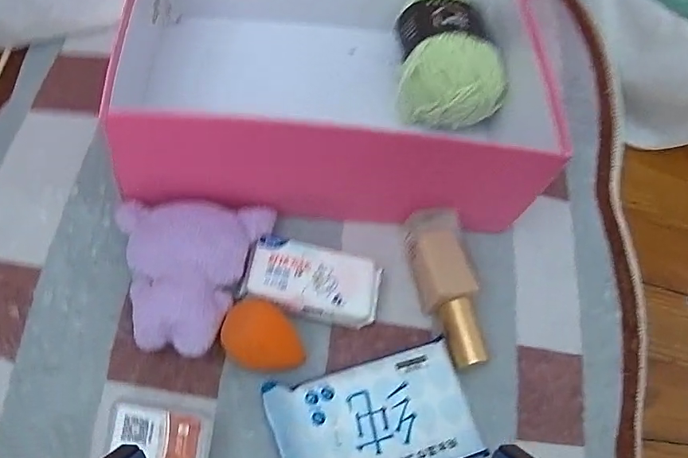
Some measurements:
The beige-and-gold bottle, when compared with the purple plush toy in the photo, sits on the right.
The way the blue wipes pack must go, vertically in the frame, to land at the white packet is up.
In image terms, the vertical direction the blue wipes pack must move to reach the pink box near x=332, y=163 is up.
